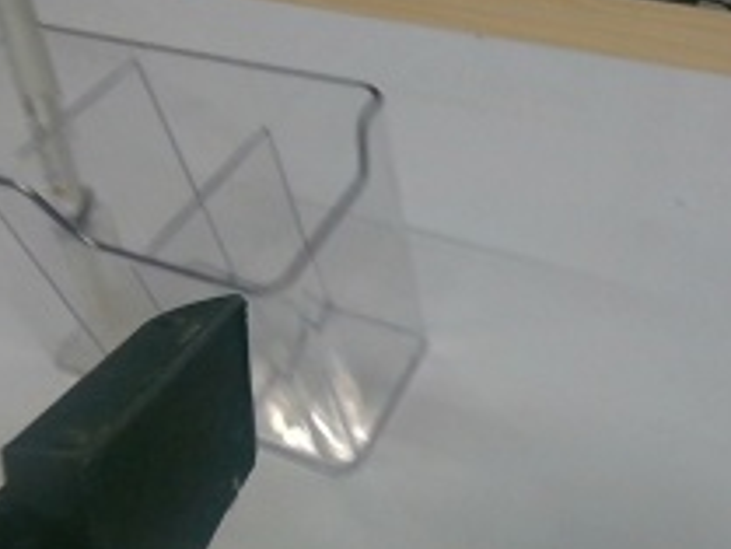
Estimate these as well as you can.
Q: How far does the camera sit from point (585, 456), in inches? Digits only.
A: 8.9
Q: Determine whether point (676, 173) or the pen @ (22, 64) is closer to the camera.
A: pen @ (22, 64)
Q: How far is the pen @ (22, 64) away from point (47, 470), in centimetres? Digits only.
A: 20.0
